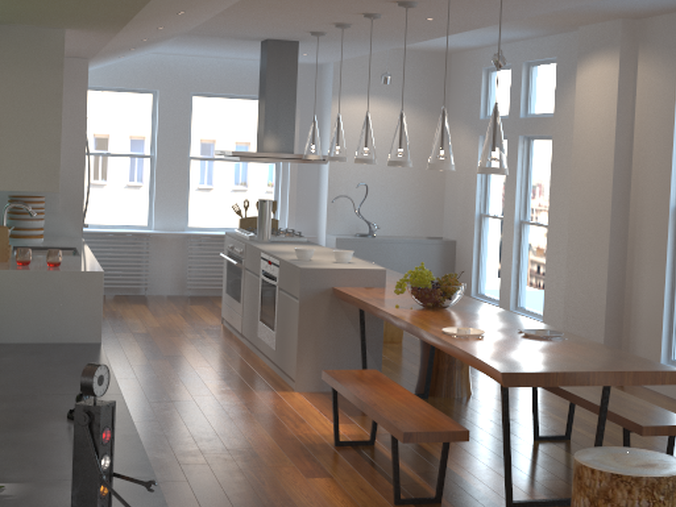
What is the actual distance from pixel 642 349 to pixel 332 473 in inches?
138

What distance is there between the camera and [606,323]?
8.85m

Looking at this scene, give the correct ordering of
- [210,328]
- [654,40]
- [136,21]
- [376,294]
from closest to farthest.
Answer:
1. [136,21]
2. [376,294]
3. [654,40]
4. [210,328]

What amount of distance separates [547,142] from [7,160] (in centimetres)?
517

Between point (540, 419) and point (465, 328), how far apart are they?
5.06 feet

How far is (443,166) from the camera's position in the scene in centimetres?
627

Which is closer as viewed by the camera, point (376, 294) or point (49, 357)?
point (49, 357)

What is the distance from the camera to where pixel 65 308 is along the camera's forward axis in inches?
282

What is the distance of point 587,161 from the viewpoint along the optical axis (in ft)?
30.0

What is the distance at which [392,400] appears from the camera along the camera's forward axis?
5.84m

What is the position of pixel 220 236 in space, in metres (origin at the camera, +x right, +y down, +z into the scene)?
(-1.25, -0.19, 12.52)

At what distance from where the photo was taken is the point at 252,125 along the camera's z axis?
1263 cm

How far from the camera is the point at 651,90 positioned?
8.46 m

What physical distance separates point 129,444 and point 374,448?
1.92 metres

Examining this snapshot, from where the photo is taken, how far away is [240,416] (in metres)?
7.05

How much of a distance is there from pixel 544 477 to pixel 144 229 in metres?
7.26

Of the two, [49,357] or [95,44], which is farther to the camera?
[95,44]

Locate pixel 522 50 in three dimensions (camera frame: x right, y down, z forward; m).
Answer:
(1.70, -1.87, 10.67)

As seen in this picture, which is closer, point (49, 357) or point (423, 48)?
point (49, 357)

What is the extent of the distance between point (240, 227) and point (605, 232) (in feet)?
10.9

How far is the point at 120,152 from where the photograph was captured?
12.3 metres

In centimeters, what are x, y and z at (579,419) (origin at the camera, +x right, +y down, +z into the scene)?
(152, 104, 736)

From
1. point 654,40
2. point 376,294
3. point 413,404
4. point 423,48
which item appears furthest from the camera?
point 423,48
